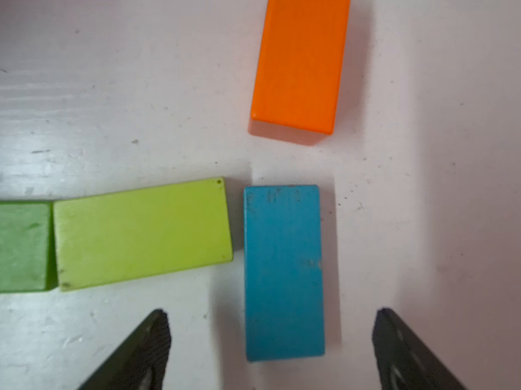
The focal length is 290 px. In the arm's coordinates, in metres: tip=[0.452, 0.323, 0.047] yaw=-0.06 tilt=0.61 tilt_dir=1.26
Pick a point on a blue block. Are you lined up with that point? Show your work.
Blue block: at (283, 269)
Spot straight below the gripper: (271, 311)
Error right in the image ≈ 0.004 m
Error up in the image ≈ 0.013 m
Image right, in the arm's axes = (cos(yaw), sin(yaw)) = (cos(-0.06), sin(-0.06)) = (0.998, -0.060)
Image up, in the arm's axes = (-sin(yaw), cos(yaw)) = (0.060, 0.998)
Move = error right × image right + error up × image up = 0.004 × (0.998, -0.060) + 0.013 × (0.060, 0.998) = (0.005, 0.013) m
Target = tip + move = (0.452, 0.323) + (0.005, 0.013) = (0.457, 0.336) m
Length of the move = √(0.005² + 0.013²) = 0.014 m
Lined up (within 0.02 m)? 0.014 < 0.02, so yes
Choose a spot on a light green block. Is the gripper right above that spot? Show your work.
Light green block: at (143, 233)
Spot straight below the gripper: (271, 311)
Error right in the image ≈ -0.046 m
Error up in the image ≈ 0.026 m
Image right, in the arm's axes = (cos(yaw), sin(yaw)) = (cos(-0.06), sin(-0.06)) = (0.998, -0.060)
Image up, in the arm's axes = (-sin(yaw), cos(yaw)) = (0.060, 0.998)
Move = error right × image right + error up × image up = -0.046 × (0.998, -0.060) + 0.026 × (0.060, 0.998) = (-0.044, 0.029) m
Target = tip + move = (0.452, 0.323) + (-0.044, 0.029) = (0.408, 0.352) m
Length of the move = √((-0.044)² + 0.029²) = 0.053 m
Lined up (within 0.02 m)? 0.053 ≥ 0.02, so no
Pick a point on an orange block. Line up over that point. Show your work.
Orange block: at (300, 44)
Spot straight below the gripper: (271, 311)
Error right in the image ≈ 0.008 m
Error up in the image ≈ 0.089 m
Image right, in the arm's axes = (cos(yaw), sin(yaw)) = (cos(-0.06), sin(-0.06)) = (0.998, -0.060)
Image up, in the arm's axes = (-sin(yaw), cos(yaw)) = (0.060, 0.998)
Move = error right × image right + error up × image up = 0.008 × (0.998, -0.060) + 0.089 × (0.060, 0.998) = (0.013, 0.088) m
Target = tip + move = (0.452, 0.323) + (0.013, 0.088) = (0.465, 0.411) m
Length of the move = √(0.013² + 0.088²) = 0.089 m
Lined up before the move (within 0.02 m)? 0.089 ≥ 0.02, so no
